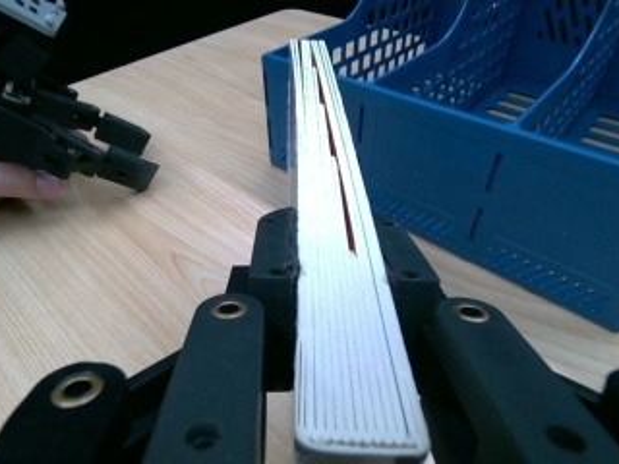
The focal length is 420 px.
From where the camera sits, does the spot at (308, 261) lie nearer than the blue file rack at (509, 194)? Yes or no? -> yes
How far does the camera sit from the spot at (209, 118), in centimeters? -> 40.3 cm
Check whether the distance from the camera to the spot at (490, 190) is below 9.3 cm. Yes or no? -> no
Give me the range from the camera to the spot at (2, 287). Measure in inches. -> 9.9 in
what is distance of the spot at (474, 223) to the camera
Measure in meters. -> 0.245 m
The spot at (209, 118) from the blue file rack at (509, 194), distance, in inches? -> 11.2 in
